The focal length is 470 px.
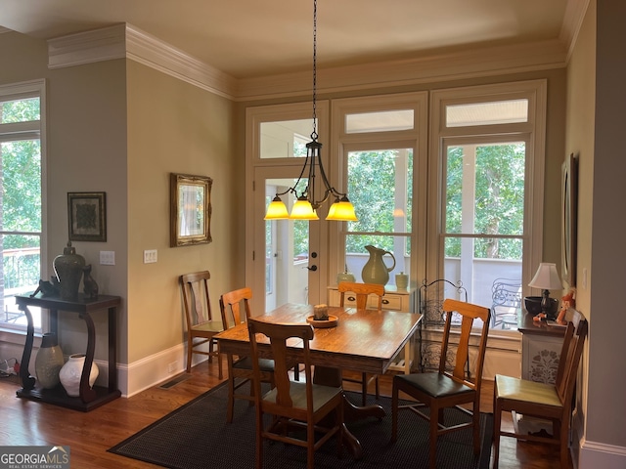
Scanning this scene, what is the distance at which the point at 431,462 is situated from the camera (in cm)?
261

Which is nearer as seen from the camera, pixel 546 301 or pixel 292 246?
pixel 546 301

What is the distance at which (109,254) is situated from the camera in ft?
12.5

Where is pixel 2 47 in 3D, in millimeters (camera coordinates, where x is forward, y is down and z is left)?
(4281, -1724, 2858)

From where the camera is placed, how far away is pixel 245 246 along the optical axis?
16.9 feet

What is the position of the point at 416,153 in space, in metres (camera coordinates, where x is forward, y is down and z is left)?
(4.40, -0.76, -0.98)

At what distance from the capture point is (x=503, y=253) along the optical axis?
164 inches

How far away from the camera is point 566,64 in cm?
384

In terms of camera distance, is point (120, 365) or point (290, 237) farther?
point (290, 237)

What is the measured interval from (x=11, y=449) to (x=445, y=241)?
367cm

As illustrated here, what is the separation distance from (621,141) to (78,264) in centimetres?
374

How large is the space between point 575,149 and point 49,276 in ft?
14.4

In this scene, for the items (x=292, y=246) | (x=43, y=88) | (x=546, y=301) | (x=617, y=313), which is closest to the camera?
(x=617, y=313)

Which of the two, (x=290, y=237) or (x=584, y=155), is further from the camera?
(x=290, y=237)

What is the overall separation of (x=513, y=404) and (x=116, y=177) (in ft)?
10.7

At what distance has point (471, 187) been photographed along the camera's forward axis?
4.26 meters

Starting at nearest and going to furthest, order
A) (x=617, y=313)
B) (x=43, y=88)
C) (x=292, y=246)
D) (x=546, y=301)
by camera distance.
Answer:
1. (x=617, y=313)
2. (x=546, y=301)
3. (x=43, y=88)
4. (x=292, y=246)

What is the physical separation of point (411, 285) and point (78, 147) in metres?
3.18

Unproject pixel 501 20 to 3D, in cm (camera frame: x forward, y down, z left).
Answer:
(346, -160, -140)

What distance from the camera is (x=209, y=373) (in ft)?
14.1

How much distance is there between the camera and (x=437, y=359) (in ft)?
14.3

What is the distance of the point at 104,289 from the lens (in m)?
3.86

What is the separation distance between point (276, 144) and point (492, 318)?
2.78 m
